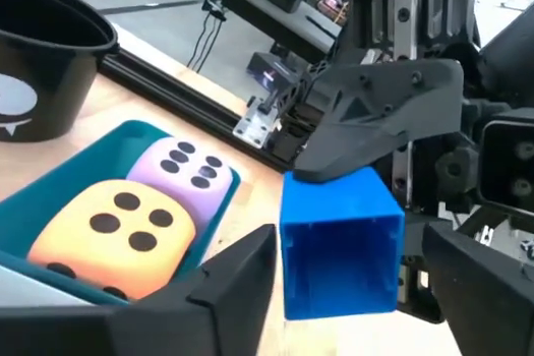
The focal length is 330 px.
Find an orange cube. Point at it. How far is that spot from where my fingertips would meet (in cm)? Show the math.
Where the fingertips would meet: at (348, 234), depth ~ 11.0 cm
Orange cube: at (113, 242), depth ~ 20.3 cm
Forward = object depth - fingertip depth = 20.3 - 11.0 = 9.3 cm
Right of the fingertips ~ -13.7 cm
Down from the fingertips ~ 2.2 cm
Distance = sqrt(forward**2 + right**2 + down**2) = sqrt(9.3**2 + (-13.7)**2 + 2.2**2) = 16.7 cm
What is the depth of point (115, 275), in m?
0.197
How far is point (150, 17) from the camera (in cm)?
271.9
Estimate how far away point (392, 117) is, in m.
0.133
